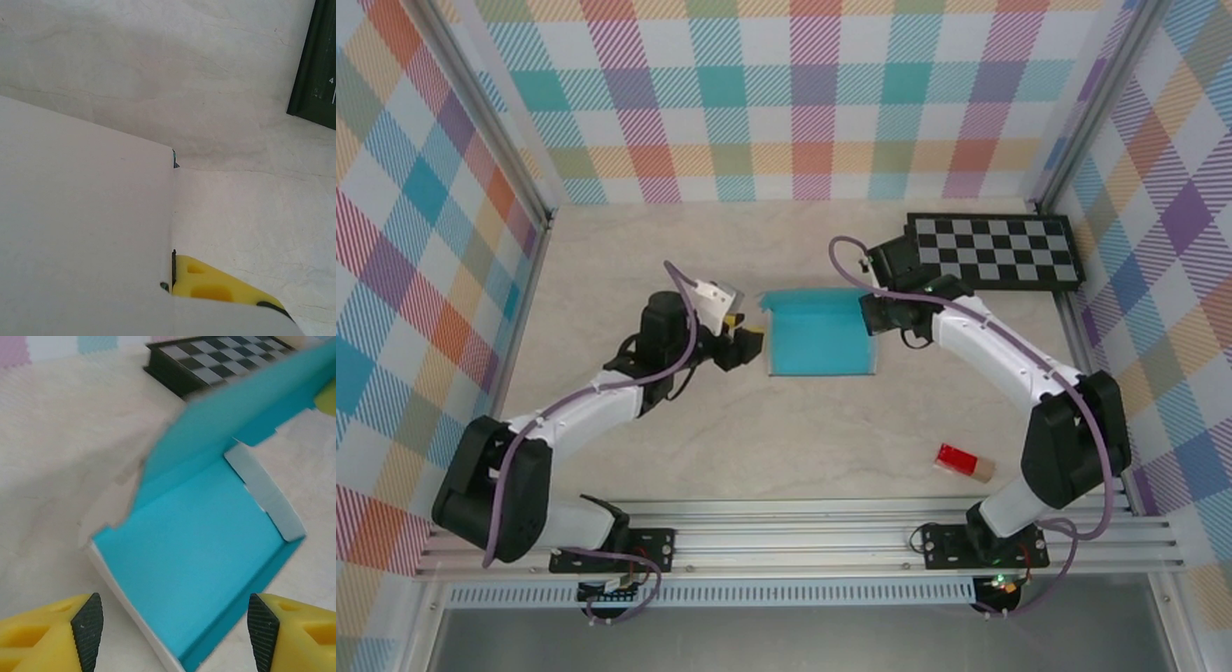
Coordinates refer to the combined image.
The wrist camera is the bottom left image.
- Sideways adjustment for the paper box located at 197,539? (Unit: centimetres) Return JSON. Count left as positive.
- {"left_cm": -2.4}
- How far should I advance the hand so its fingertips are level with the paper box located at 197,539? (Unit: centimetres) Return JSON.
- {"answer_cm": 15.3}
